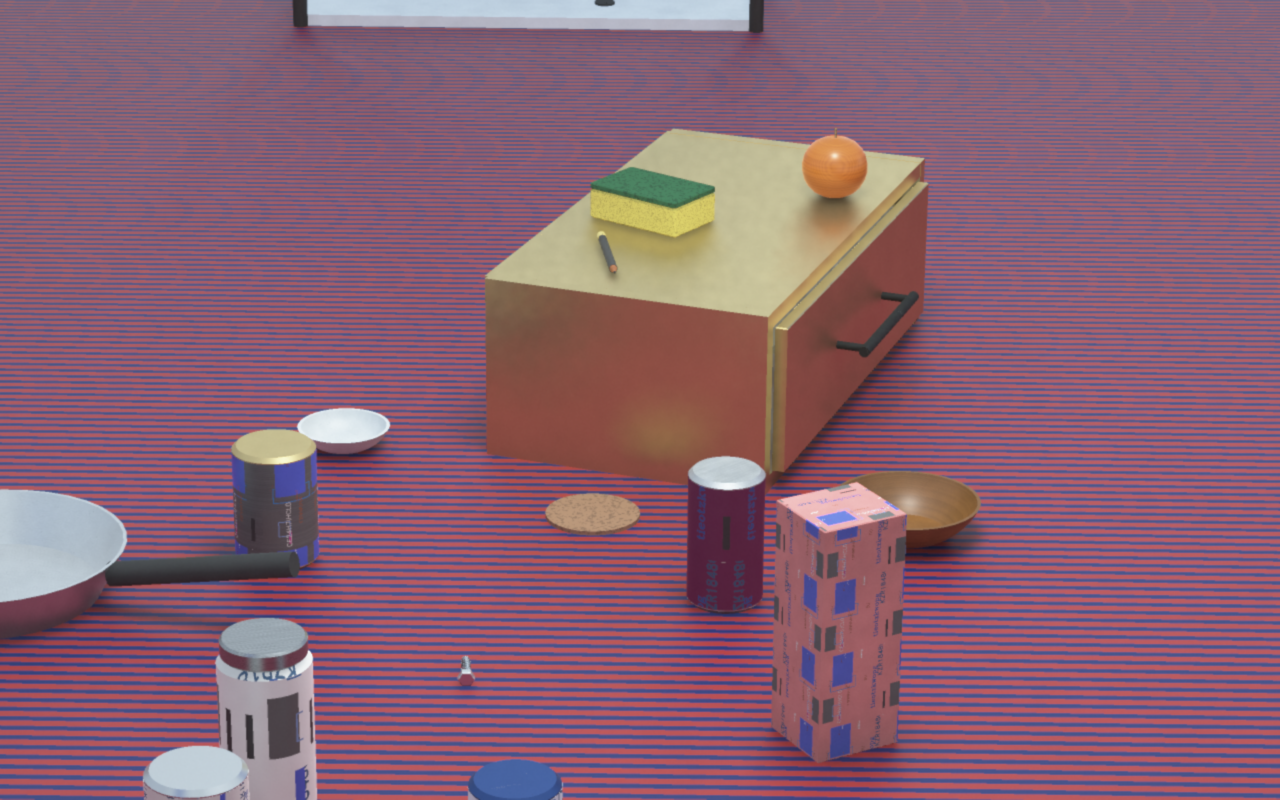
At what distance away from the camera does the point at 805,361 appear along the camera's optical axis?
3120mm

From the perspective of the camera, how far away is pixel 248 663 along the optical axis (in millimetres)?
2455

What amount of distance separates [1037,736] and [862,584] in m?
0.209

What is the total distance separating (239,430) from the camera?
3235 mm

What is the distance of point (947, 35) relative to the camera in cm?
458.1

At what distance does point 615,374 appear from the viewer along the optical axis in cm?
310.4

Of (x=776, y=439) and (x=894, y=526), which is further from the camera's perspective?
(x=776, y=439)

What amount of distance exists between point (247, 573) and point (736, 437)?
20.47 inches

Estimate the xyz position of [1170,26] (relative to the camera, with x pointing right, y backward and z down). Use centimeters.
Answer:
(73.8, -463.4, -51.9)

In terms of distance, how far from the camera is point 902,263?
3.402m

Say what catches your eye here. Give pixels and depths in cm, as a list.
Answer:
- bowl [344, 429]: 322.4 cm
- can [725, 534]: 282.6 cm

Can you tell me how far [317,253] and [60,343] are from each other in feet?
1.230

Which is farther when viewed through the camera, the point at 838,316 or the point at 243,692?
the point at 838,316

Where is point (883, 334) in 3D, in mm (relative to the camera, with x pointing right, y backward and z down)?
(236, -3235, -64)

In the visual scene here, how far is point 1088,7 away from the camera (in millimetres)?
4725

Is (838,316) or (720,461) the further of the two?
(838,316)

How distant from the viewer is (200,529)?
3015 millimetres

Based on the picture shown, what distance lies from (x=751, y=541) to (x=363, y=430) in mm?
535
